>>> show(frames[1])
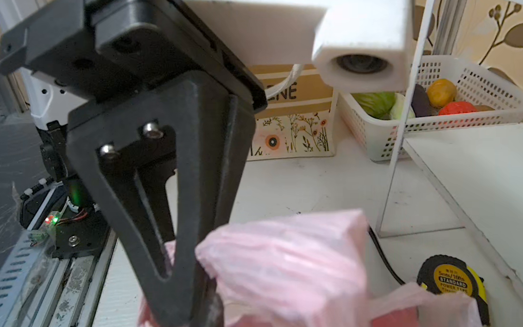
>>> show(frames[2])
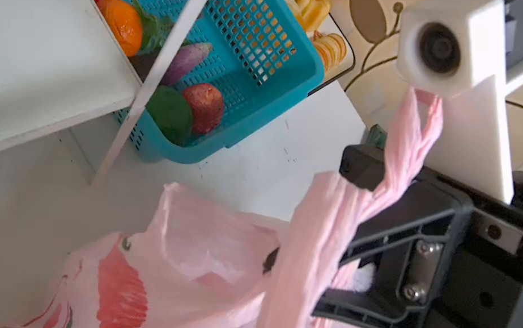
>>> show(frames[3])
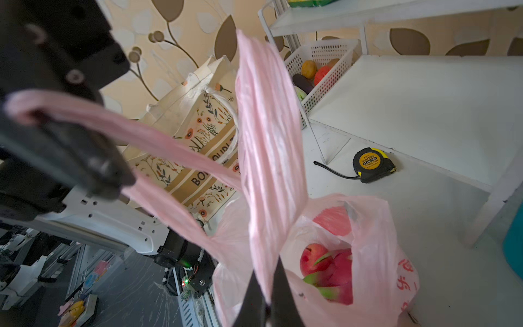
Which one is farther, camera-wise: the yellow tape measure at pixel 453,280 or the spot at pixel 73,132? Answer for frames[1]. the yellow tape measure at pixel 453,280
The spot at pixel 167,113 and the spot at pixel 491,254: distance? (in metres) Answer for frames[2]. 0.305 metres
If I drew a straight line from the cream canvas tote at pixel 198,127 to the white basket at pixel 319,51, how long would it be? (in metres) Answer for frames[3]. 0.556 metres
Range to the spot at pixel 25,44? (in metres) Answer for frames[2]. 0.223 metres
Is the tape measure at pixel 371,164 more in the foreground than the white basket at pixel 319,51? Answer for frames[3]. yes
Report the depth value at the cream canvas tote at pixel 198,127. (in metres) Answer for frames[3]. 0.483 metres
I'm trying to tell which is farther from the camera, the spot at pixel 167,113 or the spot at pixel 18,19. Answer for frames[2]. the spot at pixel 167,113
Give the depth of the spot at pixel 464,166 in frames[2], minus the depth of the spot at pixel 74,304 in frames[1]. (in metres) -0.232 metres
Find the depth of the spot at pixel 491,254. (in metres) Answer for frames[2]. 0.159 metres
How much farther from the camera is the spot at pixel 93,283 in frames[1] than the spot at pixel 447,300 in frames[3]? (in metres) 0.163 metres
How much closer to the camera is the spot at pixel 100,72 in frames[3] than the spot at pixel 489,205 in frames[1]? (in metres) 0.173 metres
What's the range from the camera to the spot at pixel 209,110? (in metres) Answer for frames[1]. 0.116 metres
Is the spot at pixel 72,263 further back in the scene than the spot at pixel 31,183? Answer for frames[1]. no
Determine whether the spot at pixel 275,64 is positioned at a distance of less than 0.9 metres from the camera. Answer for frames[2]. yes
